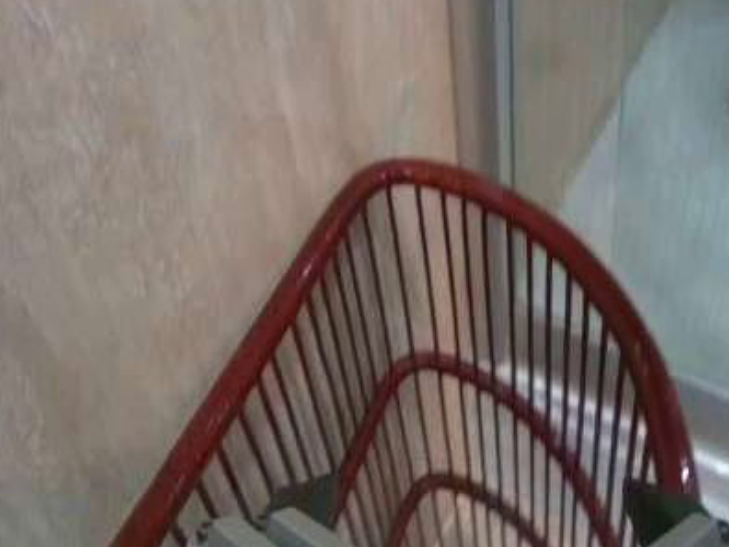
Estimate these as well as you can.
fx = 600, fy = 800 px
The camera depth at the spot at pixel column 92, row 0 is 10.2 inches.
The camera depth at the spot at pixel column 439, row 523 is 22.8 inches.
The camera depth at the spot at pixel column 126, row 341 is 12.0 inches.
